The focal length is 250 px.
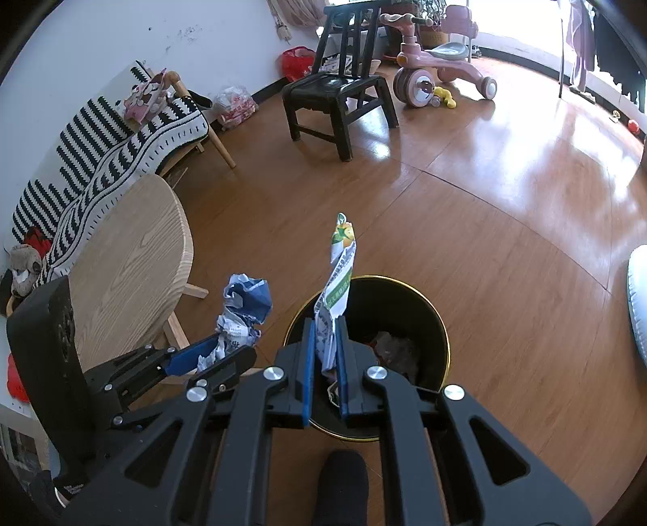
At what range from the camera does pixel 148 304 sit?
23.3cm

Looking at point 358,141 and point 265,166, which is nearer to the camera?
point 358,141

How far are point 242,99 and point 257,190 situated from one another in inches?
42.00

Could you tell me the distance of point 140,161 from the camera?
777 millimetres

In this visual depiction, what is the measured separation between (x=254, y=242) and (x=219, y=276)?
176mm

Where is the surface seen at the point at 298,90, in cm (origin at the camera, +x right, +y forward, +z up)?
(-11.6, 88.8, 76.8)

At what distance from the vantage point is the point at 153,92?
2.493 feet

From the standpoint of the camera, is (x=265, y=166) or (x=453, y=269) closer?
(x=453, y=269)

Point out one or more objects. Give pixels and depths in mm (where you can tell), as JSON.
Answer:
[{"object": "crumpled blue-and-white wrapper", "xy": [243, 312], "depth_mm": 177}, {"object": "black chair", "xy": [340, 97], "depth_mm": 740}, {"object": "light wooden round table", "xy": [129, 259], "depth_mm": 299}, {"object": "striped sofa", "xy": [109, 146]}, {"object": "twisted green-and-white wrapper", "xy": [342, 267]}]

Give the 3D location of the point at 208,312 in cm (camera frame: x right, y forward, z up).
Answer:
(-39.1, 76.1, -16.0)

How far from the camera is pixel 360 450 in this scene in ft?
1.469

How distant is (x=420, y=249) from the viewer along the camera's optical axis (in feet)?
2.171

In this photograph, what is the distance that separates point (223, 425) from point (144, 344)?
0.237 metres

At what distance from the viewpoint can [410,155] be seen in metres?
0.867

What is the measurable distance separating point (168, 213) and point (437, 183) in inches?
31.24

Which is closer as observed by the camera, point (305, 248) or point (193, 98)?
point (305, 248)

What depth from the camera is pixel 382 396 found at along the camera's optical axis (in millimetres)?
67

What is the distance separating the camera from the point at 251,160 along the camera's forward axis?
118.0 cm
